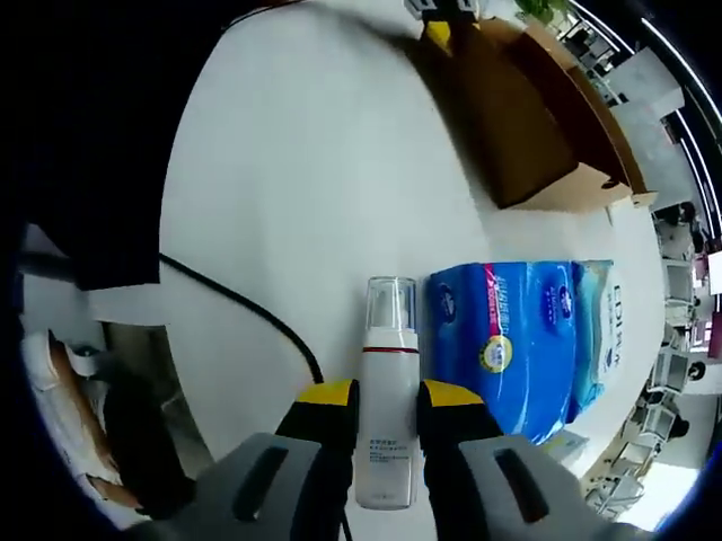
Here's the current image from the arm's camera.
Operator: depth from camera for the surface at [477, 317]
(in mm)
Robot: approx. 134 mm
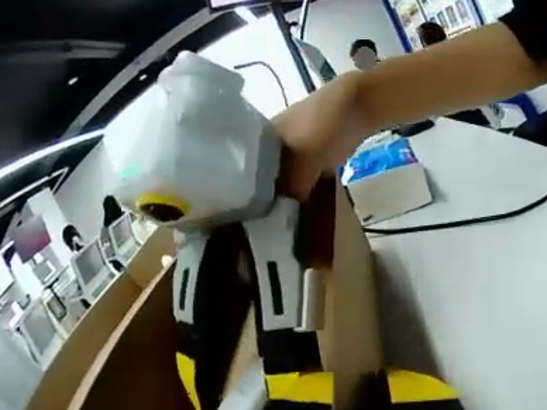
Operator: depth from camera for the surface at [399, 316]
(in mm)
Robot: approx. 182 mm
